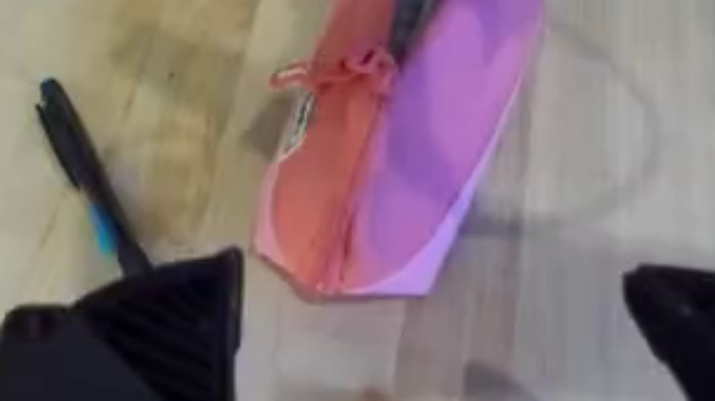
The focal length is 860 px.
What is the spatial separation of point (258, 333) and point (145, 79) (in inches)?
5.35

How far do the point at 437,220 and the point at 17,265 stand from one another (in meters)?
0.176

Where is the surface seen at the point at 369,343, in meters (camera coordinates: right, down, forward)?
(0.004, 0.058, 0.354)

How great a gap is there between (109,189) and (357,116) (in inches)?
5.19

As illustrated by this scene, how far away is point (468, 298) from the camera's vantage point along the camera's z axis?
0.368 m

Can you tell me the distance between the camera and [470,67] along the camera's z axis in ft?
1.070

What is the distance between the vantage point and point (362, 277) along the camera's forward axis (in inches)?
13.17

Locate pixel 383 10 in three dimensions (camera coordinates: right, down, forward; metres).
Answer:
(0.008, -0.067, 0.306)

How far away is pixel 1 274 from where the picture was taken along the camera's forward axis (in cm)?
34.7

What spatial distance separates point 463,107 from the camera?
0.329 metres

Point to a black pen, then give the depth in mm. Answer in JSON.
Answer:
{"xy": [86, 178], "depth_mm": 363}

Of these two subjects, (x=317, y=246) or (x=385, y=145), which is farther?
(x=317, y=246)

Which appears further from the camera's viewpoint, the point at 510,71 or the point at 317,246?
the point at 510,71

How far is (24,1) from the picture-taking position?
0.410m

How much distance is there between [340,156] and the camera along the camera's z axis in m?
0.300

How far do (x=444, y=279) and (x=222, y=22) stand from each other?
165mm

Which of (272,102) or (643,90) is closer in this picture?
(272,102)

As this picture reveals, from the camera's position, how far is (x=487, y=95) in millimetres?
343
